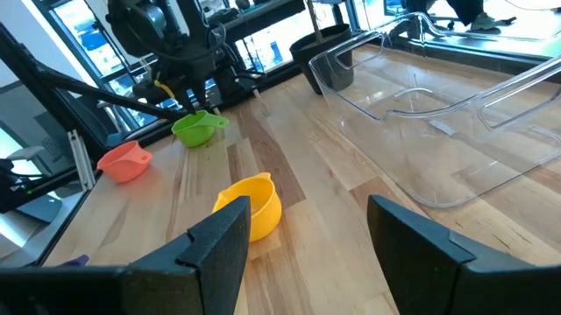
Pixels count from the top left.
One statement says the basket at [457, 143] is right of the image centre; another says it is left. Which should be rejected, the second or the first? the second
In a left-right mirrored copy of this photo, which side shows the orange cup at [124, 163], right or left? right
